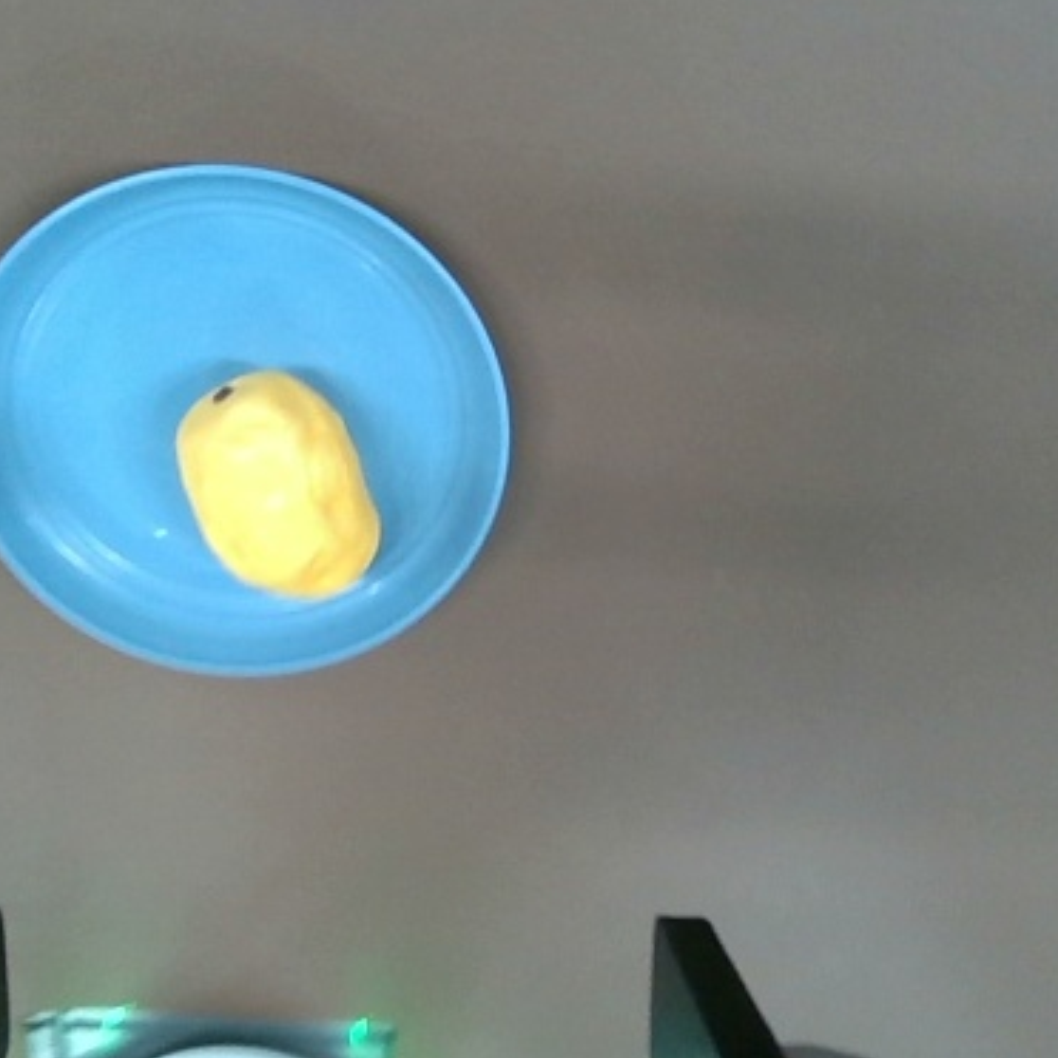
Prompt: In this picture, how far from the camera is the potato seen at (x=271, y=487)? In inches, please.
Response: 14.5in or so.

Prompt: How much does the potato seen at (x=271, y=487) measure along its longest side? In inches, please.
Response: I make the potato seen at (x=271, y=487) about 3.4in.

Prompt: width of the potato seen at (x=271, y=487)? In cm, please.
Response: Somewhere near 6.1cm.

